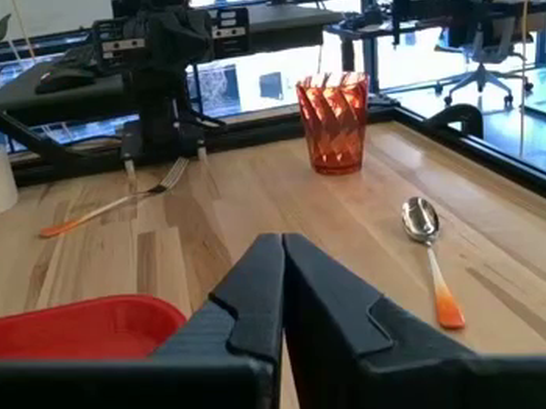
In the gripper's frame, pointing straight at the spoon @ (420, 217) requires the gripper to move down.
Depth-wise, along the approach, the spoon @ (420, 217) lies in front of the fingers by 33.7 centimetres.
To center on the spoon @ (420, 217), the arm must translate right.
